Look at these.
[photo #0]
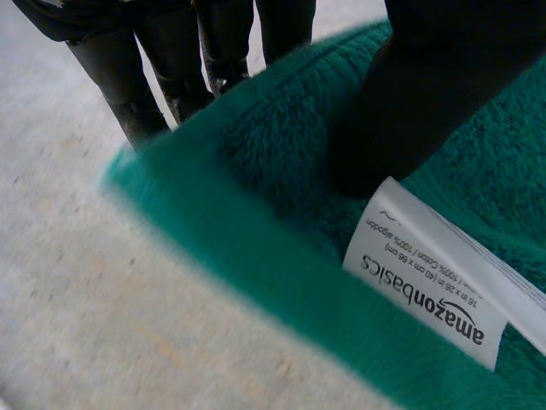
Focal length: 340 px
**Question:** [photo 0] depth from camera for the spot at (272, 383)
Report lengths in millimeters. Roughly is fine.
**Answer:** The camera is separated from the spot at (272, 383) by 542 millimetres.

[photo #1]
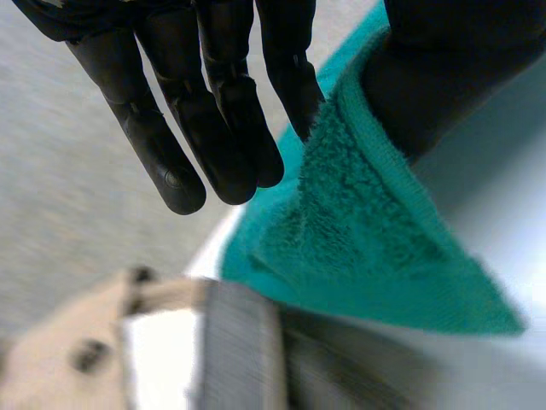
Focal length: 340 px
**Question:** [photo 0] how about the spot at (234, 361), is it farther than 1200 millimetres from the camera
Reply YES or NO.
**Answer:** NO.

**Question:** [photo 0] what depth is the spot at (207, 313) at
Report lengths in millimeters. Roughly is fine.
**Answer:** Along the camera's viewing axis, the spot at (207, 313) is 589 millimetres out.

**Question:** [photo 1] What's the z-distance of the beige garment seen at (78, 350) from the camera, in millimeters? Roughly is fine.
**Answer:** The camera sees the beige garment seen at (78, 350) at a depth of 212 millimetres.

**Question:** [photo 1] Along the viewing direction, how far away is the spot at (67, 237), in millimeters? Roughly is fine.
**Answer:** Seen from the camera, the spot at (67, 237) lies at a depth of 505 millimetres.

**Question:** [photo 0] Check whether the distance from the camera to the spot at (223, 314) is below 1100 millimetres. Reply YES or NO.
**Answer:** YES.

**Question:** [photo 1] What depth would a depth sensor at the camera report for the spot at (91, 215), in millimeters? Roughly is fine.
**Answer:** Measured from the camera, the spot at (91, 215) is 512 millimetres away.

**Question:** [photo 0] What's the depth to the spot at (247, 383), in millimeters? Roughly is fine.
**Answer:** The spot at (247, 383) sits 545 millimetres from the camera.

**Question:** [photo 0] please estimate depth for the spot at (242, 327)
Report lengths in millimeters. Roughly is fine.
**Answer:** The distance between the camera and the spot at (242, 327) comes out to 576 millimetres.

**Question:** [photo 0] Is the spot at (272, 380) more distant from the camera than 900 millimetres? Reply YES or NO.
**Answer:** NO.

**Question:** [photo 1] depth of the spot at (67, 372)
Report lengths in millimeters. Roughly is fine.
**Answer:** The depth of the spot at (67, 372) is 202 millimetres.

